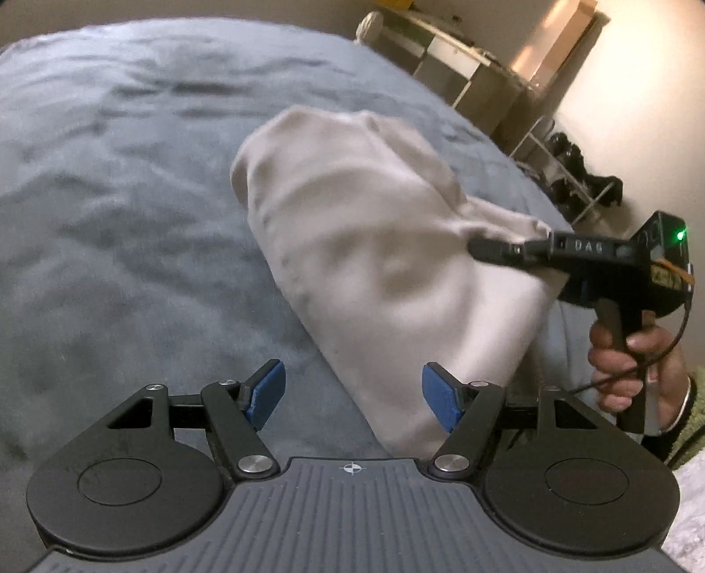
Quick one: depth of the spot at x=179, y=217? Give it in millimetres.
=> 233 mm.
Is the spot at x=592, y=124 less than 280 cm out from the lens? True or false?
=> True.
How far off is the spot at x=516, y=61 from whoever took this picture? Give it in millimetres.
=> 1328 mm.
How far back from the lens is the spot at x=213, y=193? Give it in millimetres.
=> 263 mm.
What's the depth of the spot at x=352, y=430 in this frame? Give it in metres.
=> 0.202 m.
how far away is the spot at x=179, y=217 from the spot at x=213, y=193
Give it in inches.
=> 1.7 in.
